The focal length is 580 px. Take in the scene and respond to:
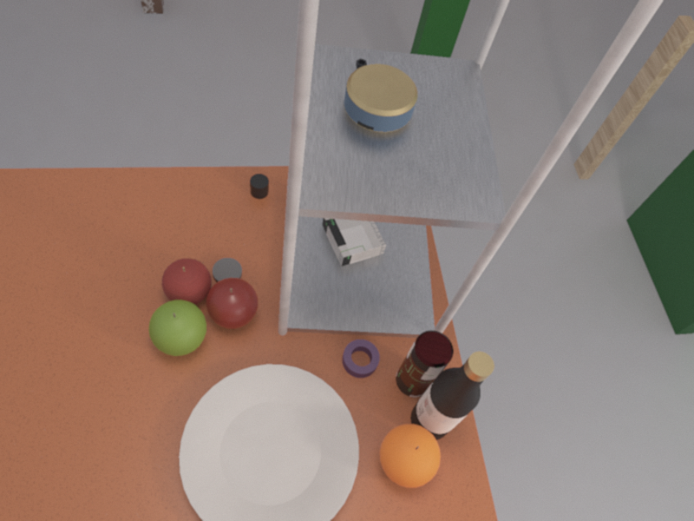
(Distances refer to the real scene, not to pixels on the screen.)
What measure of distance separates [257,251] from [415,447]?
0.408 m

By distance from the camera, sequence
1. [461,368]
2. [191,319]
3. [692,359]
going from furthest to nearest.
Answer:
[692,359] → [191,319] → [461,368]

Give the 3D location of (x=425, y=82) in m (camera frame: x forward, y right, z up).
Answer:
(0.745, 0.101, 0.227)

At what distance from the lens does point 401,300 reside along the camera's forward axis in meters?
0.933

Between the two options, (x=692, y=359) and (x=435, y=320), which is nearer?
(x=435, y=320)

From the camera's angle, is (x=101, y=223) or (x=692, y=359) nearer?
(x=101, y=223)

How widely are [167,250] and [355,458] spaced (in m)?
0.442

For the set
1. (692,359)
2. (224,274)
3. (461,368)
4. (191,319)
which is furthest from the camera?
(692,359)

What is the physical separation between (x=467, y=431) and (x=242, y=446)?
1.065 feet

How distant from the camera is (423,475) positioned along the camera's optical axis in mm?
752

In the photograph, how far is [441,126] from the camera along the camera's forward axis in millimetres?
709

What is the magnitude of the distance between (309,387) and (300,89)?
1.615 feet

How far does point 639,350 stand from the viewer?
1962 millimetres

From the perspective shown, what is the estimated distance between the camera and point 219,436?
0.799 m

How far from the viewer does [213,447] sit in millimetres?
789

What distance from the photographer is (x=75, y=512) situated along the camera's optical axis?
0.734 metres

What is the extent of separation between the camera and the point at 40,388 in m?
0.806

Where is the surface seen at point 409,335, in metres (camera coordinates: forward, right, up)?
(0.911, 0.097, -0.118)

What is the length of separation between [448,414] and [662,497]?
53.87 inches

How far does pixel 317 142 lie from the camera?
67.0cm

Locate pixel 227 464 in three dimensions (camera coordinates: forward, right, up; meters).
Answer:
(0.783, -0.161, -0.275)

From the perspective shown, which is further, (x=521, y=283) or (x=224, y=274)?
(x=521, y=283)

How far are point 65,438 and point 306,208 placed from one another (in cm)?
47.1
